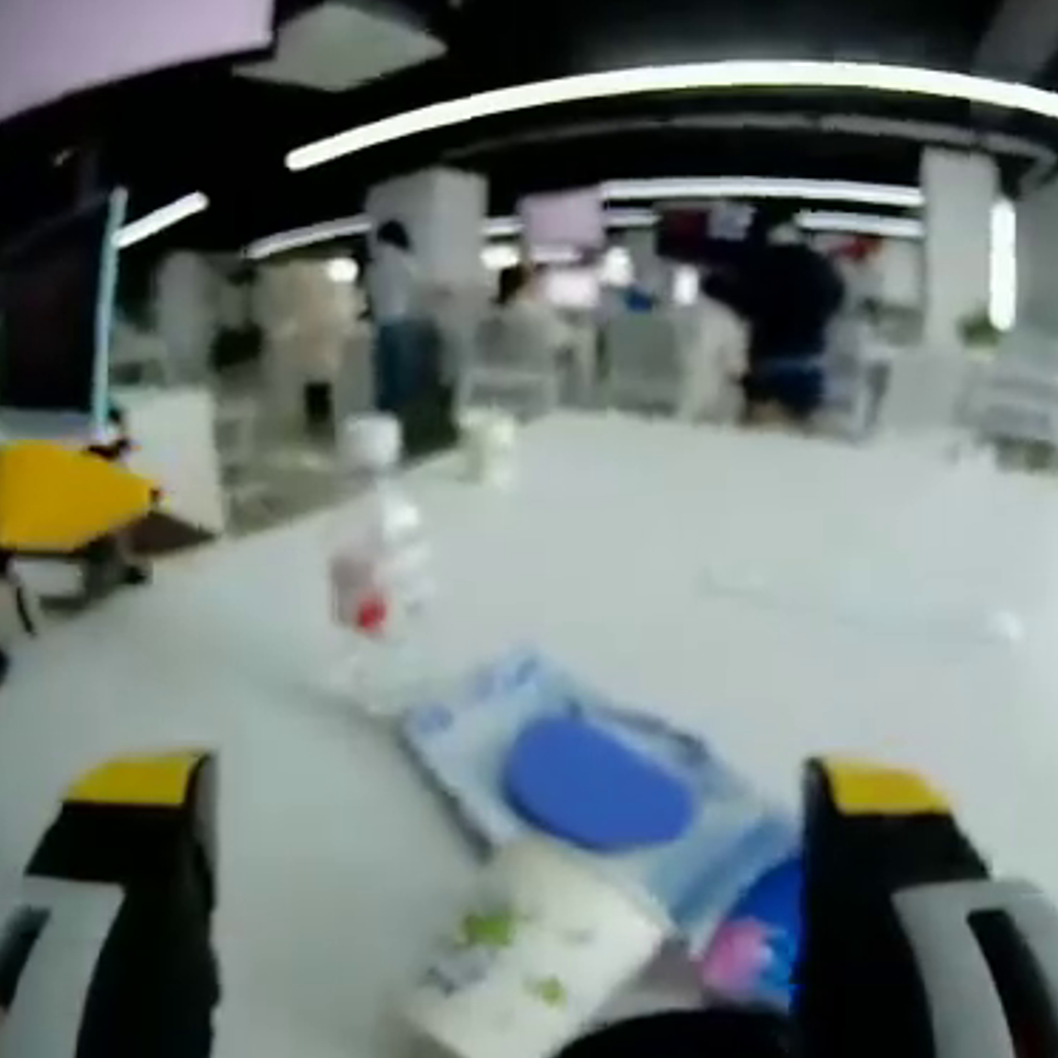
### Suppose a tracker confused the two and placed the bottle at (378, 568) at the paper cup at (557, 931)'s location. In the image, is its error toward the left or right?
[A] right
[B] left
A

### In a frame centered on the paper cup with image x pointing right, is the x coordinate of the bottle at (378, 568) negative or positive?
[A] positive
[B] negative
B

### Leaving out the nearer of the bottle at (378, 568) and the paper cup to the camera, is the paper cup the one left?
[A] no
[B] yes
A

